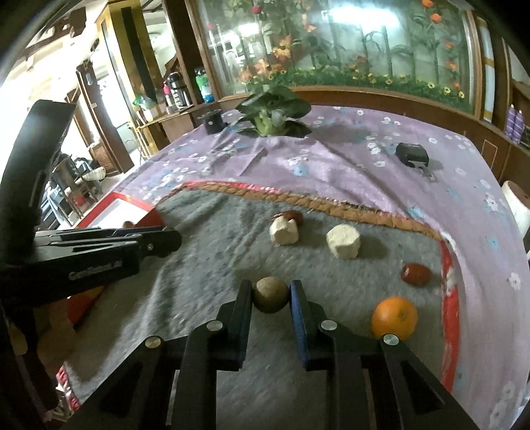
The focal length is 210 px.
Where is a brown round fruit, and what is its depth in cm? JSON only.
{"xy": [271, 291], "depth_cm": 10.9}
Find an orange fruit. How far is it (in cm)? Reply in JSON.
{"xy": [394, 315], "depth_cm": 10.3}
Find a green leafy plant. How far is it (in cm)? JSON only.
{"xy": [269, 106], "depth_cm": 33.8}
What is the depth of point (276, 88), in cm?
32.1
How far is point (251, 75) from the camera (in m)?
1.085
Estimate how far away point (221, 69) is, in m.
1.114
